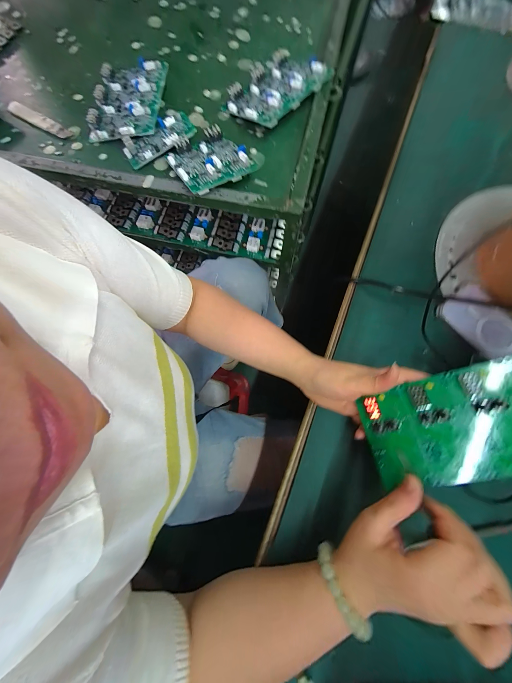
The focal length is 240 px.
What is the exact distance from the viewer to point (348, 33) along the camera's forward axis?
50.5 cm

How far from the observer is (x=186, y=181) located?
322 mm

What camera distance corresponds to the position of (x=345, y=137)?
4.890ft

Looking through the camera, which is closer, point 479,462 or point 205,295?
point 479,462

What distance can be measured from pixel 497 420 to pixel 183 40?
738mm

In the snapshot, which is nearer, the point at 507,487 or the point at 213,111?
the point at 507,487

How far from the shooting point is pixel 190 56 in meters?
0.41

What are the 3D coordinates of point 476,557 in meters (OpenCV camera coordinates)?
(0.168, 0.165, 0.186)

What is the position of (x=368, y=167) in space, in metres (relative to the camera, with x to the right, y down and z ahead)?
(0.615, -0.954, 1.334)

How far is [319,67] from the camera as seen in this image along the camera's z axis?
1.210 ft

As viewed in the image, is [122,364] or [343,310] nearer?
[122,364]

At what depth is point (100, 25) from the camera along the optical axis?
0.44 m

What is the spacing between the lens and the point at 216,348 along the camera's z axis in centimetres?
36.6

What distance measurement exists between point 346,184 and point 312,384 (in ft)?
4.88

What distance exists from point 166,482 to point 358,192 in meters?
1.59

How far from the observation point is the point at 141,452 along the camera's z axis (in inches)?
9.04

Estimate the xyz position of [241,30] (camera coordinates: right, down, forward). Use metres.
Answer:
(-0.025, -0.552, 0.432)

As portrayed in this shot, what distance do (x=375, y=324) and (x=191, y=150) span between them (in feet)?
1.21

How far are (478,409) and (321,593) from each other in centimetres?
24.1

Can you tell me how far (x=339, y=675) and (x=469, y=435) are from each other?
296mm

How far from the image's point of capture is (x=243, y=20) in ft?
1.44

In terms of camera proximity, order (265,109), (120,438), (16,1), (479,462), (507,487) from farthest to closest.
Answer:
1. (16,1)
2. (265,109)
3. (507,487)
4. (479,462)
5. (120,438)

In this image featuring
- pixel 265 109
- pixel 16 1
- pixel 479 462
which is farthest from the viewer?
pixel 16 1
